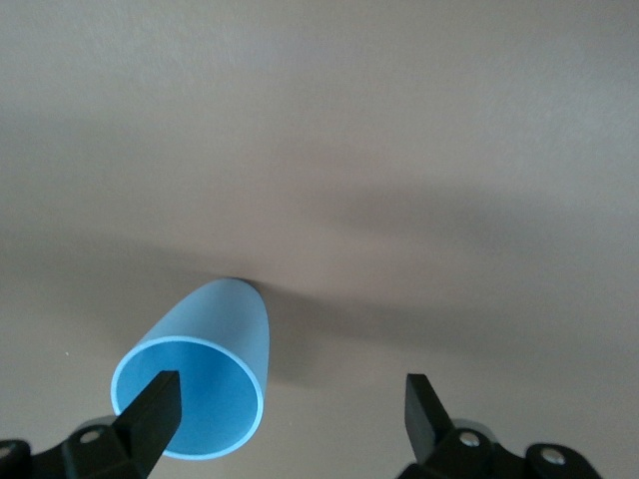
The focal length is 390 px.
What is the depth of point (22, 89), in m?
0.250
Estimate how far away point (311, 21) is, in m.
0.240
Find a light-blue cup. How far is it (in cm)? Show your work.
Pixel: (212, 338)
Edges: (157, 323), (259, 422)
Apparent size = √((259 − 157)² + (422 − 323)²) = 142 px
Actual size ≈ 7.7 cm
Depth = focal length × actual size / apparent size = 390 × 7.7 / 142 = 21.1 cm
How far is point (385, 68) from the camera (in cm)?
24.9
